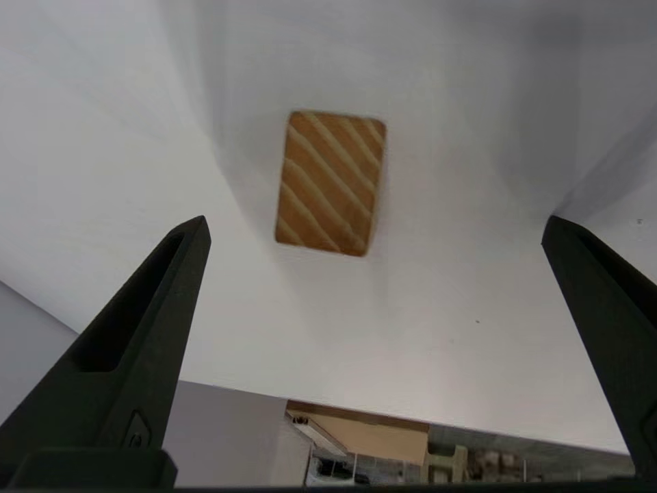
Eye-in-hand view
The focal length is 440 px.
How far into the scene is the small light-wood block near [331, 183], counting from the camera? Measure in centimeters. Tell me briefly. Its depth is about 11.5cm.
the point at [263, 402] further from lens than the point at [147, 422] yes
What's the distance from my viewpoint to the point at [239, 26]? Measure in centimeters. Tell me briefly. Looks like 10.1cm.
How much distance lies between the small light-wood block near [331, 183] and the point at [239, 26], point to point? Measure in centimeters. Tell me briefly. Approximately 4.2cm.
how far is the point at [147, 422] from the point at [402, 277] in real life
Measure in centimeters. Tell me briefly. Just about 11.2cm.
